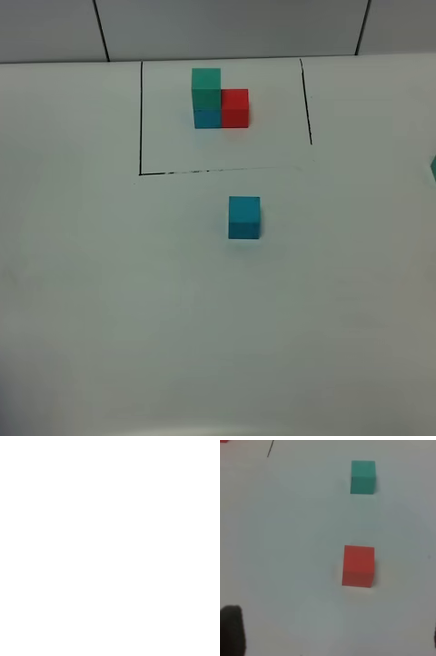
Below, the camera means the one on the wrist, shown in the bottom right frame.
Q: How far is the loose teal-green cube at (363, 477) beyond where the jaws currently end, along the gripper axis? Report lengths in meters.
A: roughly 0.395 m
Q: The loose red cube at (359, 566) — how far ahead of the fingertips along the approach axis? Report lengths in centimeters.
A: roughly 23.5 cm
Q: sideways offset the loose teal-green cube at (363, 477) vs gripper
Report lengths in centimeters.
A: 6.9 cm right
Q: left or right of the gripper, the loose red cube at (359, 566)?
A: right
